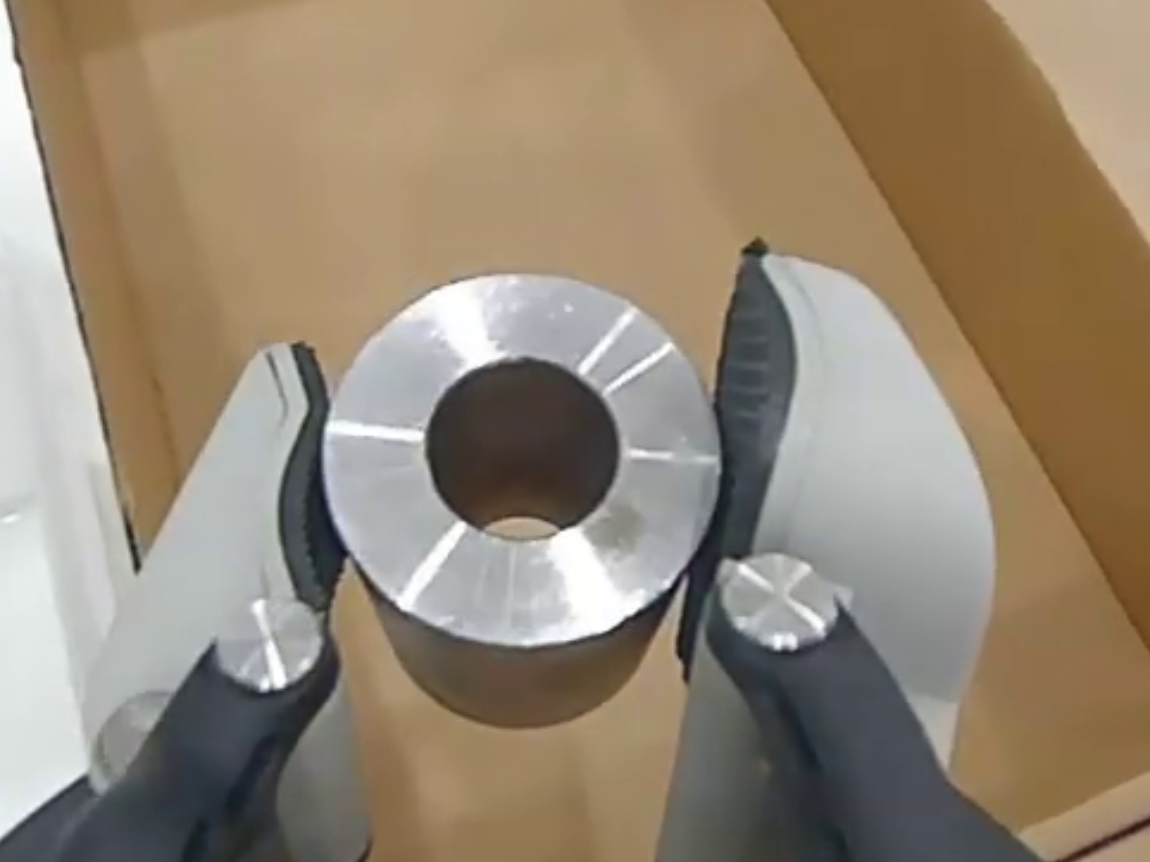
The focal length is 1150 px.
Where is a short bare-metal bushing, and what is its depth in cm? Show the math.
Pixel: (513, 594)
Opposite edges: (334, 398), (678, 577)
Apparent size = √((678 - 334)² + (577 - 398)²) = 388 px
Physical size ≈ 3.8 cm
Depth = focal length · physical size / apparent size = 1150 · 3.8 / 388 = 11.3 cm
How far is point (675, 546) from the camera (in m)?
0.108
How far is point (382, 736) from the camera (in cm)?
24.6
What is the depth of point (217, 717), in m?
0.083
